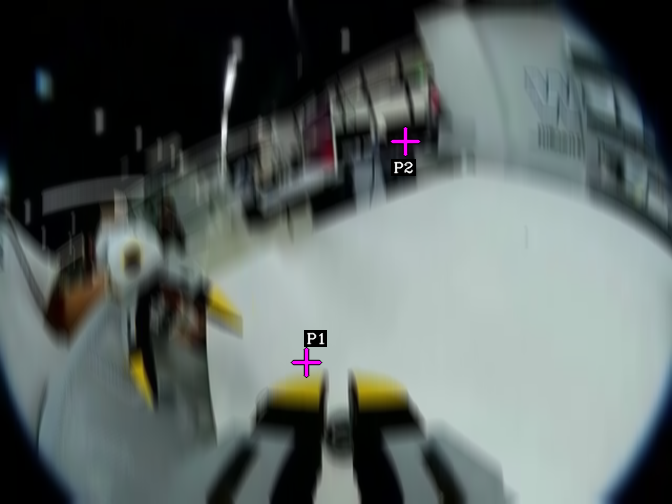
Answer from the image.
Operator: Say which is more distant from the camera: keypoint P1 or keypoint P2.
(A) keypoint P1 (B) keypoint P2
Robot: B
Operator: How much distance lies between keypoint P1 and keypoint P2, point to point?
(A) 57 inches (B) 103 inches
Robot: B
